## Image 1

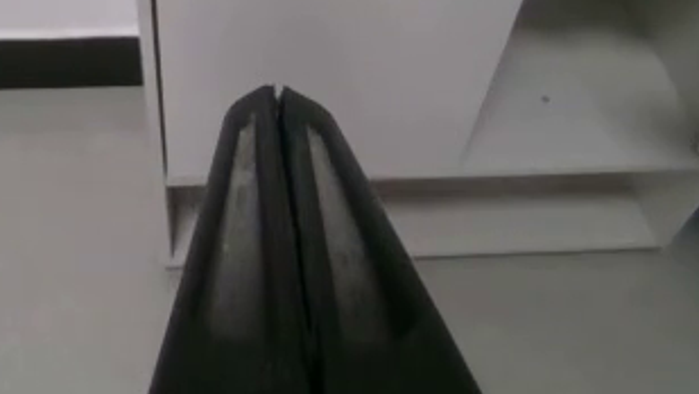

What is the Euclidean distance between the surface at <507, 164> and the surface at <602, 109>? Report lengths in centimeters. 9.6cm
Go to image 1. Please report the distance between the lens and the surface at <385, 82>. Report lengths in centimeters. 43.9cm
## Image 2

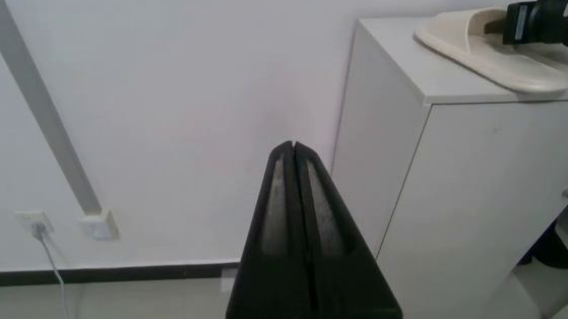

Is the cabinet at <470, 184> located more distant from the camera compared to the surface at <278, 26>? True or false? false
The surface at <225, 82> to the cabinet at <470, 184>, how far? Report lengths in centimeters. 34.4cm
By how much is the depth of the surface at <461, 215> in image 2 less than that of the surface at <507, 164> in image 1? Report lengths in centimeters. 16.5cm
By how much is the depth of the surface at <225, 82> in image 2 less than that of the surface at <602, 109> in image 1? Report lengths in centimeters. 9.1cm
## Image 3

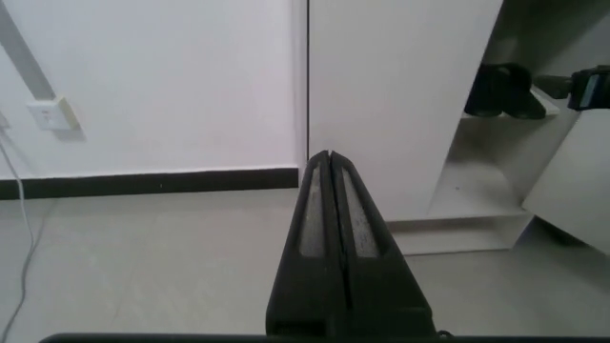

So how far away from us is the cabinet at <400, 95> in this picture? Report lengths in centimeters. 37.4cm
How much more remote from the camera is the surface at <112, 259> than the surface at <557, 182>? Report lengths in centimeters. 12.5cm
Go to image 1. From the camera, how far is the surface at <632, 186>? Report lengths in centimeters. 67.4cm
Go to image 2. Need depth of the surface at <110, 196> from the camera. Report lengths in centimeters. 59.2cm
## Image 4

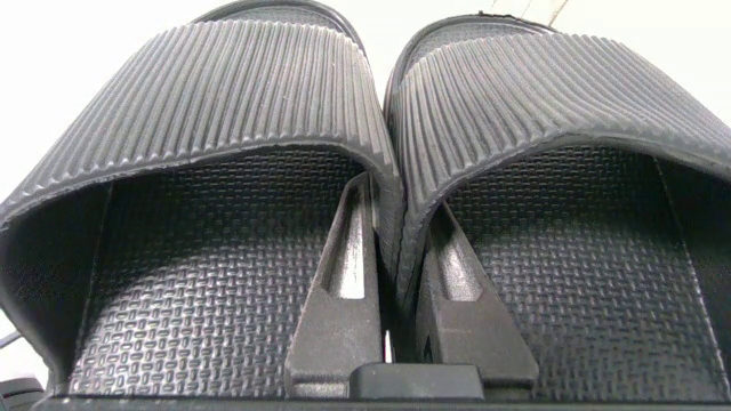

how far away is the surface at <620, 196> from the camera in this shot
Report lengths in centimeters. 13.1cm
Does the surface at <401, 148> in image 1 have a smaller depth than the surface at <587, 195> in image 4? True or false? false
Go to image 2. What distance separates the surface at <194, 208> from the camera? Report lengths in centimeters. 63.5cm
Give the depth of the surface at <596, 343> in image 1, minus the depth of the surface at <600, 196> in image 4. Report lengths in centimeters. 47.9cm
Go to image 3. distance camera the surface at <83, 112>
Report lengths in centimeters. 58.6cm
